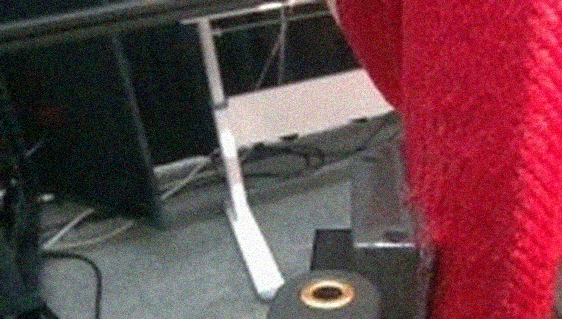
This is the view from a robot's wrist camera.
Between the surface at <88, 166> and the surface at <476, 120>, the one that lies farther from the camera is the surface at <88, 166>.
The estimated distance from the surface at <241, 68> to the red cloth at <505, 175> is 1.86 meters.
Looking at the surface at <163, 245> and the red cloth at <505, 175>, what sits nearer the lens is the red cloth at <505, 175>.
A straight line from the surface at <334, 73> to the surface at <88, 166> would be 0.72 meters long.
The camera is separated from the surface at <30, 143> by 1.86 meters.
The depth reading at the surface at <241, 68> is 1.90 meters.
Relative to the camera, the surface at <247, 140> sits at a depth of 1.78 meters.
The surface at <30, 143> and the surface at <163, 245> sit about 0.46 meters from each other.
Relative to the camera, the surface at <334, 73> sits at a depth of 1.78 meters.
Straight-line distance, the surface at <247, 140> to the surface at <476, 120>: 1.71 meters.
